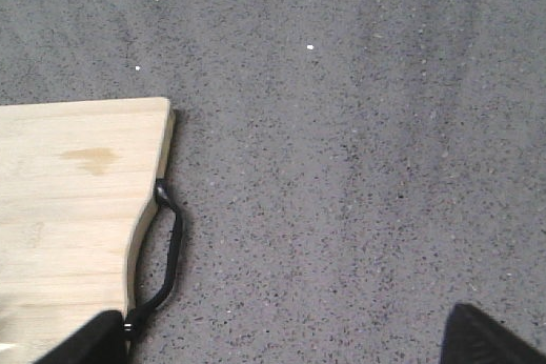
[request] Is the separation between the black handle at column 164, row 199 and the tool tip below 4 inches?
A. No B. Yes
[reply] A. No
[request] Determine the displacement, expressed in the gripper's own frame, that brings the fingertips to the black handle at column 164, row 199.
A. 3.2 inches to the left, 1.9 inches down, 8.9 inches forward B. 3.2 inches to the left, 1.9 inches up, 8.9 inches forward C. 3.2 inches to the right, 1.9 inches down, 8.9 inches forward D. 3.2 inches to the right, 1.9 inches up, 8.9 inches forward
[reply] A. 3.2 inches to the left, 1.9 inches down, 8.9 inches forward
